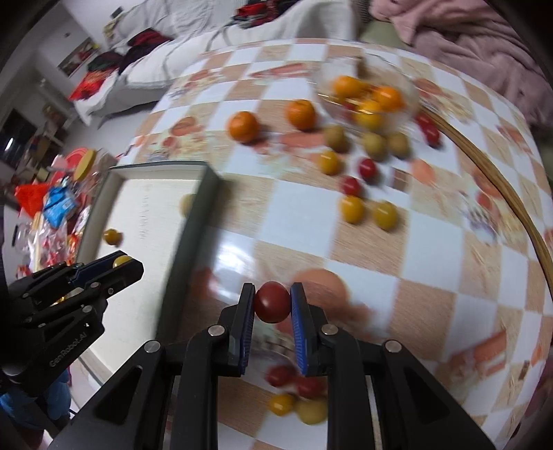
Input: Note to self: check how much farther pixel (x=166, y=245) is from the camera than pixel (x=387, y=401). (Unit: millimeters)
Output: 170mm
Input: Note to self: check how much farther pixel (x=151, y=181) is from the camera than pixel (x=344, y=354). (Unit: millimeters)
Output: 196mm
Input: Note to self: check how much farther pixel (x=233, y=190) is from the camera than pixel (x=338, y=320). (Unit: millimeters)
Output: 61mm
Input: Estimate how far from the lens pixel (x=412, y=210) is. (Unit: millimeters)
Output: 165mm
